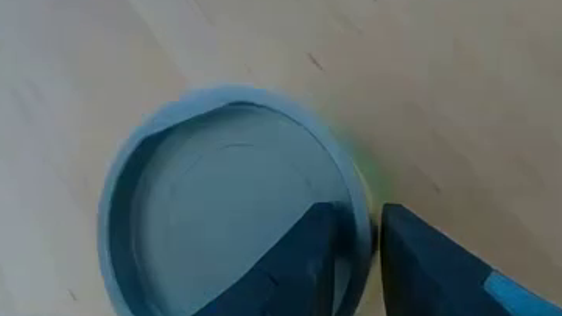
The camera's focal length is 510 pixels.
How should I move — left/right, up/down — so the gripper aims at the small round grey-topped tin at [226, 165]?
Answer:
Slide 29 mm left and 9 mm up.
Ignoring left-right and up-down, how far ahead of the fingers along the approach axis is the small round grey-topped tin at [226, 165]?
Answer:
11 mm.
